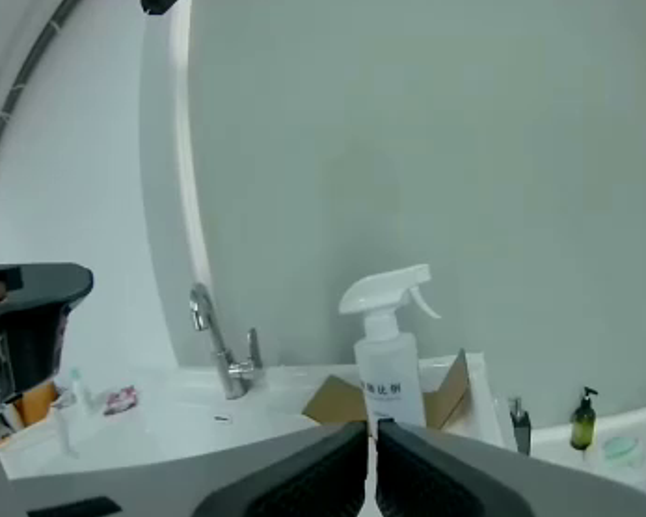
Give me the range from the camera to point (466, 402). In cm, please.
38.0 cm or so.
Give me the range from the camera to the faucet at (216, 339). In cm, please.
57.6 cm or so.
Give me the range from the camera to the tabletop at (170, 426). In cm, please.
55.1 cm or so.
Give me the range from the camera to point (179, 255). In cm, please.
84.2 cm or so.
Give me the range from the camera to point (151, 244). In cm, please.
76.0 cm or so.
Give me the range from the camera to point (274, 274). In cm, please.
81.3 cm or so.
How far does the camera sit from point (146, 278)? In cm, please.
Looks like 76.6 cm.
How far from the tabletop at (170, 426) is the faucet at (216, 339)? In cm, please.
24.0 cm or so.
